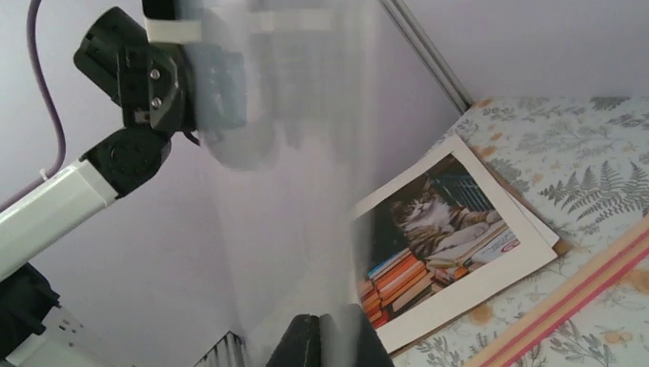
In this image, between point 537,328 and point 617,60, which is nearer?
point 537,328

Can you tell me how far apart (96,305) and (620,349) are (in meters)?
0.84

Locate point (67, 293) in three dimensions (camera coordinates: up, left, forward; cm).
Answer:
(-21.2, 49.9, 77.1)

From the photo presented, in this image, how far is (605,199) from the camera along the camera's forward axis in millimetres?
494

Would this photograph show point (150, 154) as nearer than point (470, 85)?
Yes

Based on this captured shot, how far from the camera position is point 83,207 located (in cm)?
39.4

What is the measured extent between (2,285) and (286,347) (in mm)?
498

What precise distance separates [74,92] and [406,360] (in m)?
0.69

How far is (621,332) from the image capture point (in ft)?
1.25

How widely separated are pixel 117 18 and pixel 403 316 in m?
0.49

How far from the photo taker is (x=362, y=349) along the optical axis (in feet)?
0.23

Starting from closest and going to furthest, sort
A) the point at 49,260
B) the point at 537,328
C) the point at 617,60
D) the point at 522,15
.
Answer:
the point at 537,328
the point at 617,60
the point at 522,15
the point at 49,260

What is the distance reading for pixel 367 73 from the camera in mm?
862

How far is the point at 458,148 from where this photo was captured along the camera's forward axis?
0.79 meters

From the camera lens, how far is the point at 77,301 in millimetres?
781

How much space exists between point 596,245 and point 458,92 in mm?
531

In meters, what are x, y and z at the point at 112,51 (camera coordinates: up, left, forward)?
(0.120, 0.194, 0.370)

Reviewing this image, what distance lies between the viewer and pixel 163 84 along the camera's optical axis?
31.6 centimetres

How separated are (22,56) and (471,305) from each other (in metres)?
0.80

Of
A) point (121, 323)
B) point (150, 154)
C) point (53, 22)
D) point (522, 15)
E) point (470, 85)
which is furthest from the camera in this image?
point (470, 85)

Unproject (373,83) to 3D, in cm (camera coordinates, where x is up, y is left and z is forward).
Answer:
(21.1, -10.3, 87.1)

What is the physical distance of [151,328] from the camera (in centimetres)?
83.6

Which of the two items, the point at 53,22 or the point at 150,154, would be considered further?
the point at 53,22
